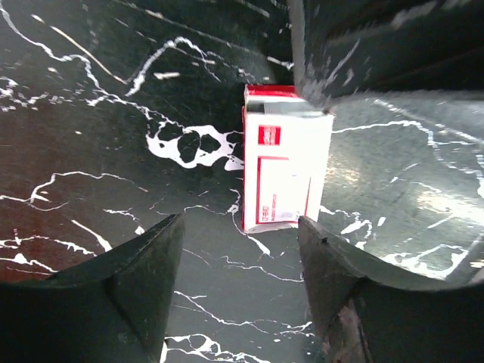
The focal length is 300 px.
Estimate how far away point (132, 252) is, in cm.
9.4
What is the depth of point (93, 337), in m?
0.064
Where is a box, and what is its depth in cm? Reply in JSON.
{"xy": [286, 132], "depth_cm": 13.1}
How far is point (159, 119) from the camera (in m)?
0.144
